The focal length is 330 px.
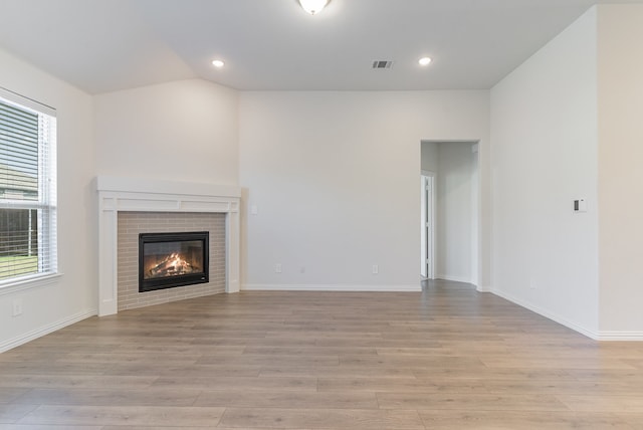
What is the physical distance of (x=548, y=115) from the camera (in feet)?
11.9

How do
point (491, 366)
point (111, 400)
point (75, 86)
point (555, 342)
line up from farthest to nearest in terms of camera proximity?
point (75, 86) → point (555, 342) → point (491, 366) → point (111, 400)

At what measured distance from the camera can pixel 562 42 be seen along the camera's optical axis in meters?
3.36

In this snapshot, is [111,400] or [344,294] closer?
[111,400]

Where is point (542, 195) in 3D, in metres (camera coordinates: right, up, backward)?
(2.50, 0.22, -3.71)

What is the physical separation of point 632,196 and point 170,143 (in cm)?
498

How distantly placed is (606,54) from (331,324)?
3.58m

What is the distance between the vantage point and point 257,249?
498 cm

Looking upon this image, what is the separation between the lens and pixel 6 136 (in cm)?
279

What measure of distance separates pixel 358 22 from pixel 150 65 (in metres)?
2.37

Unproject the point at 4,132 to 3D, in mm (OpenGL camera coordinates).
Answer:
(-2685, 702, -2771)

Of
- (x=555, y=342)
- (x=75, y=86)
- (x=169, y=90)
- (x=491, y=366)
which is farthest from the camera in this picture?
(x=169, y=90)

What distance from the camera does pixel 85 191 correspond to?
3.59m

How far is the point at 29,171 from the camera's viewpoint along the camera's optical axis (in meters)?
3.00

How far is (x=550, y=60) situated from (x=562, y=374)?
3.18m

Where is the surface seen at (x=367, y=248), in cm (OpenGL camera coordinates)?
(69, -51, -494)

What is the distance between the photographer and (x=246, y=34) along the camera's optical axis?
335 cm

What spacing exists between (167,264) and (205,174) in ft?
4.35

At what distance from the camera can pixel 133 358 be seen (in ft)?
8.29

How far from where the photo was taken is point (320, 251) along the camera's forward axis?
496cm

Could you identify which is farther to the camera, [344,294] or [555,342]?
[344,294]

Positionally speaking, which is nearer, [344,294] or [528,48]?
[528,48]

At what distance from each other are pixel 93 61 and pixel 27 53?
1.69 ft
